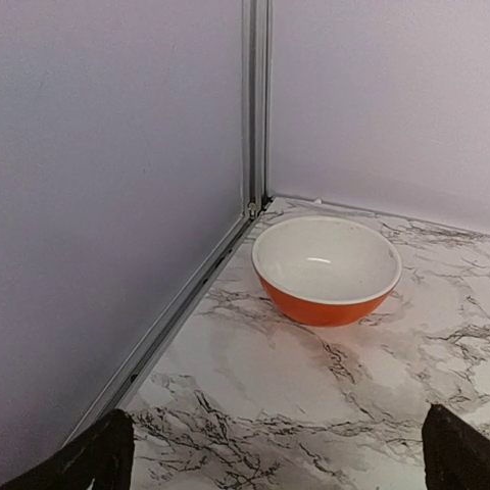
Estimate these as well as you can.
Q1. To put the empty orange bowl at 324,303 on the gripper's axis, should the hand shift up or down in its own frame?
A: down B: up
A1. A: down

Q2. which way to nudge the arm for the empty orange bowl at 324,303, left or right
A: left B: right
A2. B: right

